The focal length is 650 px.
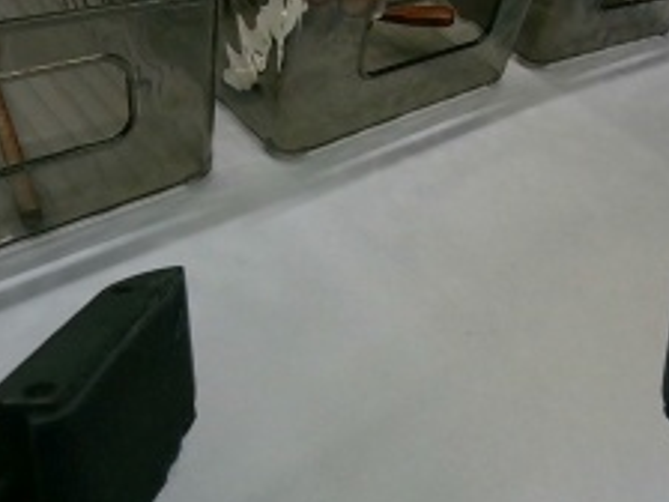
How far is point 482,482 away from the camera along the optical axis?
186mm

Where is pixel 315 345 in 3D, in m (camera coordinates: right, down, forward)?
(-0.006, 0.031, 0.211)

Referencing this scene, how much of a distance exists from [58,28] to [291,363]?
115 millimetres

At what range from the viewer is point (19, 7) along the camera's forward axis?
0.315m

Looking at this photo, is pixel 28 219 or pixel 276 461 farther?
pixel 28 219

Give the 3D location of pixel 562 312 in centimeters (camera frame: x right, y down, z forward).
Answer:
(8.6, 2.3, 23.7)

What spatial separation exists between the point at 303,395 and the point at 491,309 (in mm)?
79

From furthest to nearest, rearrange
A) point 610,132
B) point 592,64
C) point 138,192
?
1. point 592,64
2. point 610,132
3. point 138,192

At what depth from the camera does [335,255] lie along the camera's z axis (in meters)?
0.239

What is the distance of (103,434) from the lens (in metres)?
0.067

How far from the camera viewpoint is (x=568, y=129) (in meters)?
0.325

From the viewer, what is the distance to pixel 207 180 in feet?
0.840

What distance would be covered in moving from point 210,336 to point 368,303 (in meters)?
0.055

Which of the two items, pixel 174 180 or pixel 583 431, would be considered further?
pixel 174 180

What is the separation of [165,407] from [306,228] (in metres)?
0.167

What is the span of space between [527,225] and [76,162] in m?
0.173

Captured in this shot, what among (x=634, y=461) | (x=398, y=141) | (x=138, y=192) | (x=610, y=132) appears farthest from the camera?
(x=610, y=132)

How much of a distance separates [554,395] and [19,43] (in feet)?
0.621

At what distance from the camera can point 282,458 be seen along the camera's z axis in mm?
183

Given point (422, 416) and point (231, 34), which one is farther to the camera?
point (231, 34)

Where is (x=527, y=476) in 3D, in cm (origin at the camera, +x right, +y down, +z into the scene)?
(5.8, 6.8, 18.9)

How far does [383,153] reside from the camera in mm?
286

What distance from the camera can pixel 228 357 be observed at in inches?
8.00
